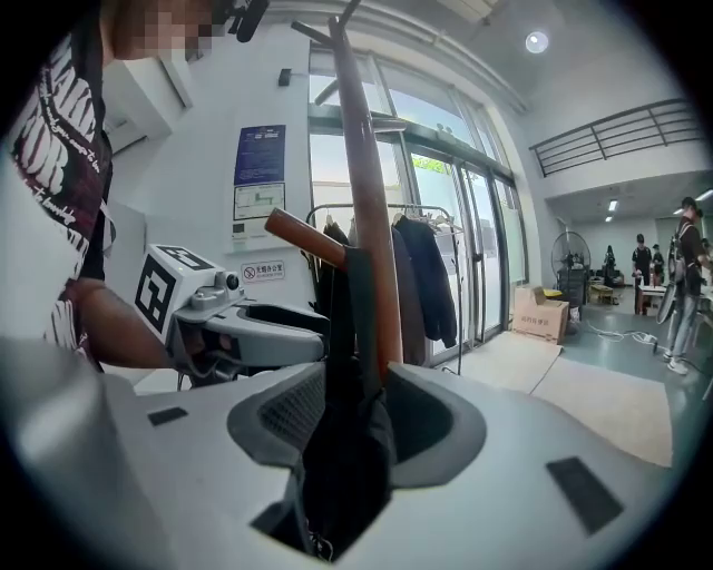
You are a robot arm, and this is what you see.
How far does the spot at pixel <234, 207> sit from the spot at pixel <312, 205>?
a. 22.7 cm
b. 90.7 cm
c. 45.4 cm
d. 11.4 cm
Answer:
c.
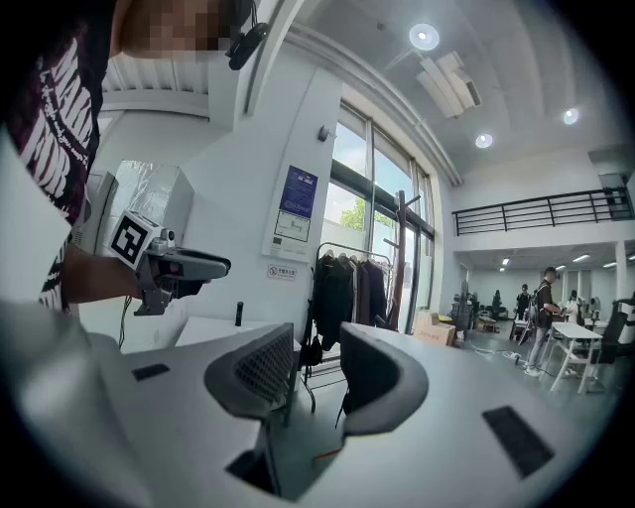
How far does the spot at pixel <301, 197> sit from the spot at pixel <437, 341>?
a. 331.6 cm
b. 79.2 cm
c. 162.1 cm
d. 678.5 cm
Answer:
a.
